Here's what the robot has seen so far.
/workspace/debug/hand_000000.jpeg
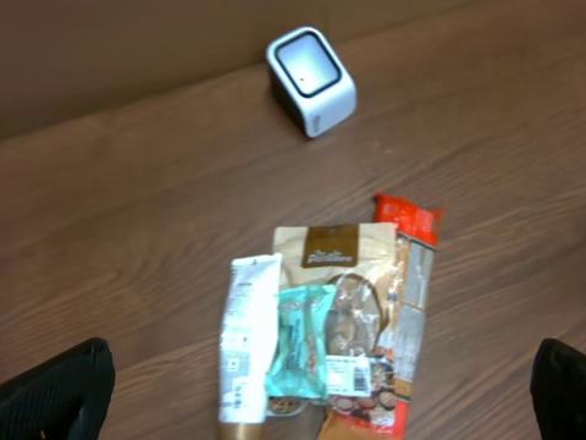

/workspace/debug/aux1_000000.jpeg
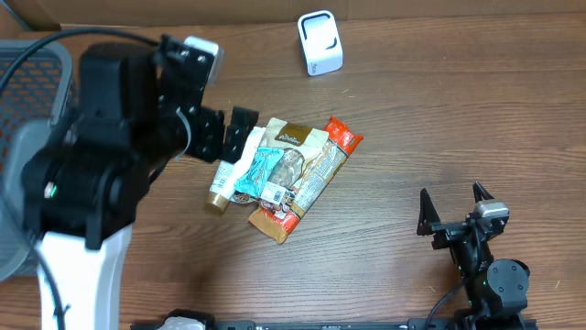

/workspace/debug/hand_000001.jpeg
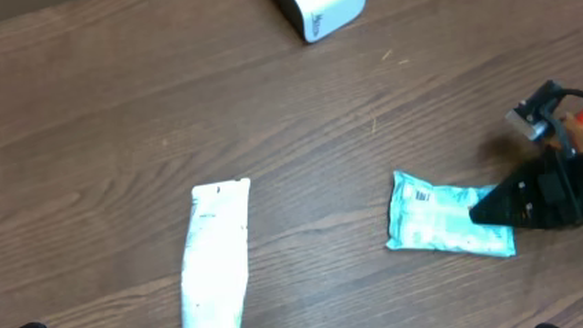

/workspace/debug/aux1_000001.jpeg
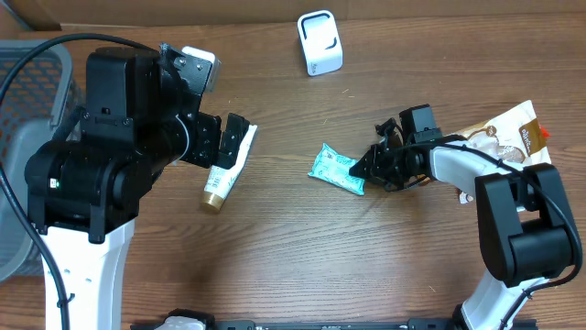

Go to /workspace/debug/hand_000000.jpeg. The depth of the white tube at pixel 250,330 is 45.8 cm.
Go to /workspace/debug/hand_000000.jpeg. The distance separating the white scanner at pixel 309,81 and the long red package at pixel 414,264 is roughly 28.4 cm.
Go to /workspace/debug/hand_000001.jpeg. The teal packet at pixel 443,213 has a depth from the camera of 48.3 cm.
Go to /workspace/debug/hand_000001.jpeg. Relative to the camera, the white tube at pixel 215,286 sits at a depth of 43.0 cm.
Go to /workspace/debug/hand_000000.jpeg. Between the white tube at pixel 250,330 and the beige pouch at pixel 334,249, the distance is 13.8 cm.
